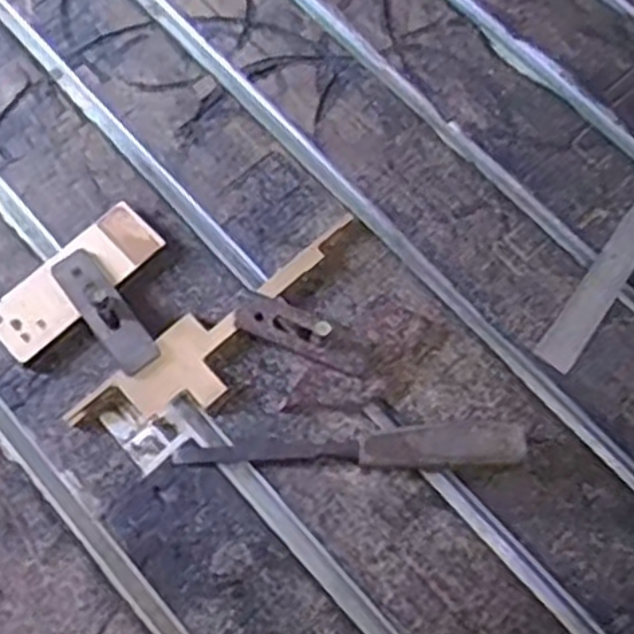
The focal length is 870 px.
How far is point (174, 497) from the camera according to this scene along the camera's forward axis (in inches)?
22.98

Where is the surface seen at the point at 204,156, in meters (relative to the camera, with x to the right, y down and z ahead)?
(-0.088, -0.125, 0.665)

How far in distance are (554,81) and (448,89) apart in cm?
8.9

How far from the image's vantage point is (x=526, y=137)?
0.69 metres

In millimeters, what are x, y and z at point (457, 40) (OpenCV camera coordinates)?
(115, -227, 709)

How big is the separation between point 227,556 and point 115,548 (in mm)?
74

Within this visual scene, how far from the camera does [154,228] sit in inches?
25.03

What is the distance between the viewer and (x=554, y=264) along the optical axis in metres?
0.66

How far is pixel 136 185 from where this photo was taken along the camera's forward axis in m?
0.65

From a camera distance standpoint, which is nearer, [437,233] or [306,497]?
[306,497]

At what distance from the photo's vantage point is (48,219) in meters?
0.64

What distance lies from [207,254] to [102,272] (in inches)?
3.10

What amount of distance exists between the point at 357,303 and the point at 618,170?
23.9 cm

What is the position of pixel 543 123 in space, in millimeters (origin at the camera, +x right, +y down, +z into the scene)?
(181, -155, 701)

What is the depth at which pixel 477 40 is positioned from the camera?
0.72 meters

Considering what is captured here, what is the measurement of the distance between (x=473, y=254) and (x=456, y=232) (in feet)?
0.07

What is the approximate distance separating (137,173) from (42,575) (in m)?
0.29

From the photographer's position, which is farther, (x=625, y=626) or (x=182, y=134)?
(x=182, y=134)

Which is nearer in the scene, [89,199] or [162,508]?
[162,508]

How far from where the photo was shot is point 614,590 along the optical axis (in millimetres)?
589

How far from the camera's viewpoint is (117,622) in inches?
21.92
